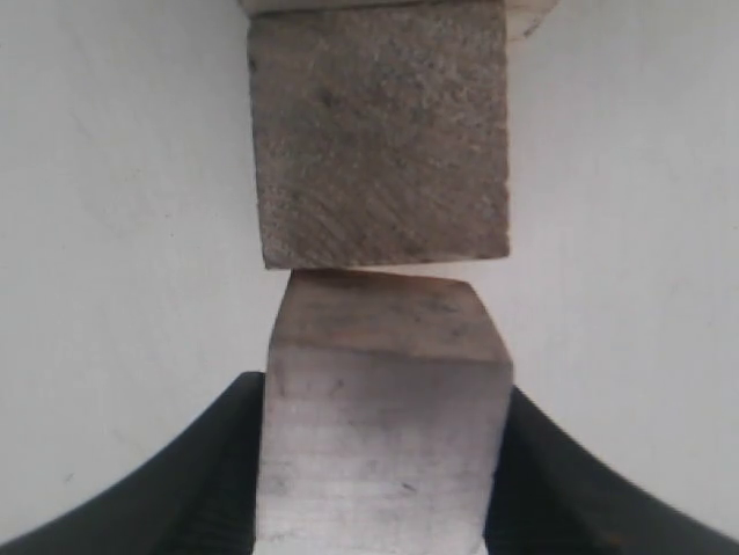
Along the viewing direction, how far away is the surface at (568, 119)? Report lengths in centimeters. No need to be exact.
Roughly 15 cm from the viewpoint.

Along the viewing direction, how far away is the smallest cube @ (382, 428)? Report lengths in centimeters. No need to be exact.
Roughly 9 cm from the viewpoint.

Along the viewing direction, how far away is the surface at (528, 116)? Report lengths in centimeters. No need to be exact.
Roughly 15 cm from the viewpoint.

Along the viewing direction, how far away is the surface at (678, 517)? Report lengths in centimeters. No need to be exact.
Roughly 7 cm from the viewpoint.

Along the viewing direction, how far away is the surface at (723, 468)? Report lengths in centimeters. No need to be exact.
Roughly 16 cm from the viewpoint.

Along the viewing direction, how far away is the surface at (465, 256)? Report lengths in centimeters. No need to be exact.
Roughly 10 cm from the viewpoint.

